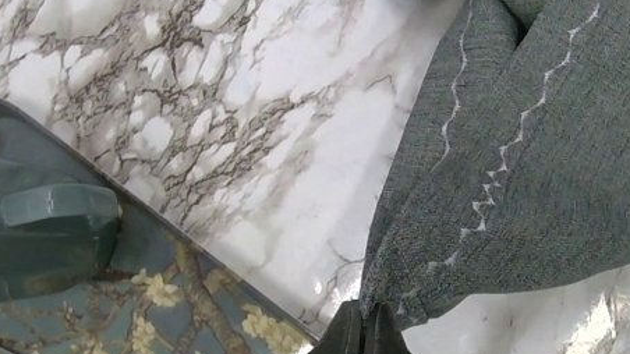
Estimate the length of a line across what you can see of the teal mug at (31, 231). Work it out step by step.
Real span ≈ 6.9 cm
Endpoints: (31, 167), (31, 296)
Apparent span = 296 − 167 = 129 px
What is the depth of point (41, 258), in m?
0.281
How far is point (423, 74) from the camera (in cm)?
31.2
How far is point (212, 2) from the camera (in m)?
0.335
